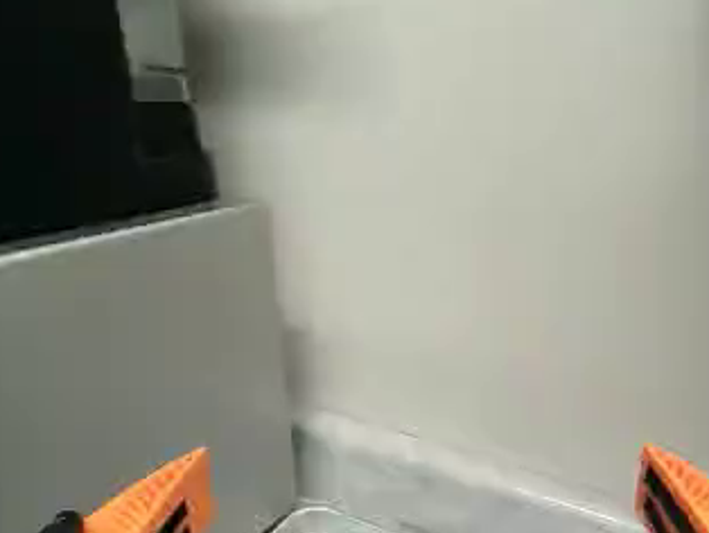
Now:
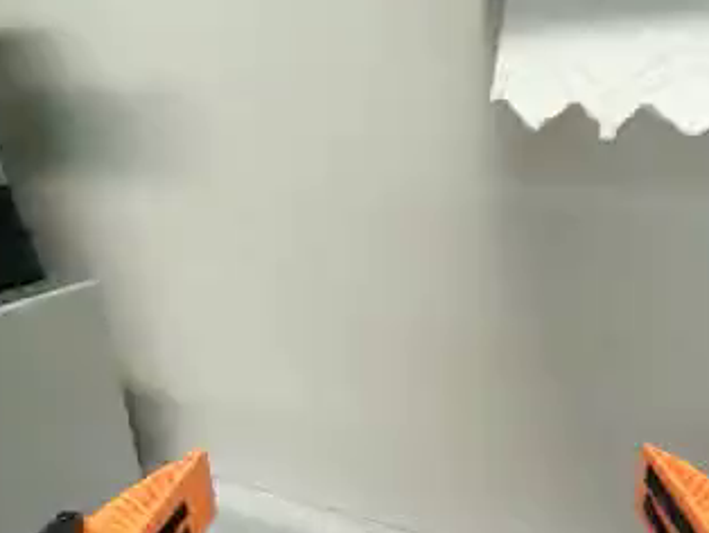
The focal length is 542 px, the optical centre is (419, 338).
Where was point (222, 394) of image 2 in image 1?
[369, 330]
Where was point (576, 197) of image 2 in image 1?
out of view
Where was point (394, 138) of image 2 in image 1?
[595, 48]
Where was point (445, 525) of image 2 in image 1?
[602, 473]
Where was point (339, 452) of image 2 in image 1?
[490, 393]
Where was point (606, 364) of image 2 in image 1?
out of view
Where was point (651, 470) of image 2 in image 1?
on the gripper
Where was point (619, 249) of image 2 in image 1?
out of view
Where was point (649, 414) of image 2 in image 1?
out of view
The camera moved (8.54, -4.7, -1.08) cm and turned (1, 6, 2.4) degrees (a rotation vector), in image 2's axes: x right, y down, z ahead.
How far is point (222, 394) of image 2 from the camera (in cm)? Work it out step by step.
Match in image 1: (369, 330)
Lens distortion: small
Without the rotation = (369, 330) rotated by (-1, -6, -2.4) degrees = (311, 343)
Disparity in x = 311 − 222 = 89 px
Pixels from centre = 311 − 419 = -108 px
Depth = (focal length × move right − pixels from centre × move ahead) / disparity = (542 × 8.54 − (-108) × (-1.08)) / 89 = (4628.68 − 116.64) / 89 = 4512.04 / 89 = 50.7 cm
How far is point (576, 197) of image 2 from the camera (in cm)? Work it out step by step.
Match in image 1: out of view, so can't triangulate
Depth by eye ≈ 34.1 cm
